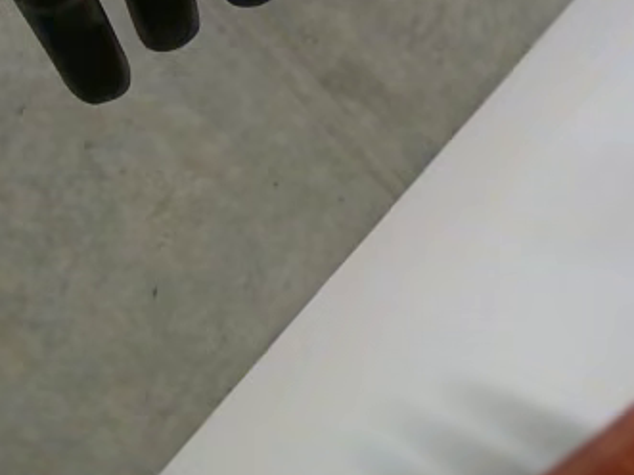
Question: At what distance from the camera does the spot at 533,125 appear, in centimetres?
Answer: 58.0

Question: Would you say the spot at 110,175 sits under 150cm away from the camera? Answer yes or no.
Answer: Yes

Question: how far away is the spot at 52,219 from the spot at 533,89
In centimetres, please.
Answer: 40.2

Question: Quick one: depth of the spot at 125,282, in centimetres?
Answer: 60.3

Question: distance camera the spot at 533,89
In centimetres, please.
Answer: 63.5

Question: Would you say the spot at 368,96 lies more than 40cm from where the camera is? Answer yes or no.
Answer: Yes

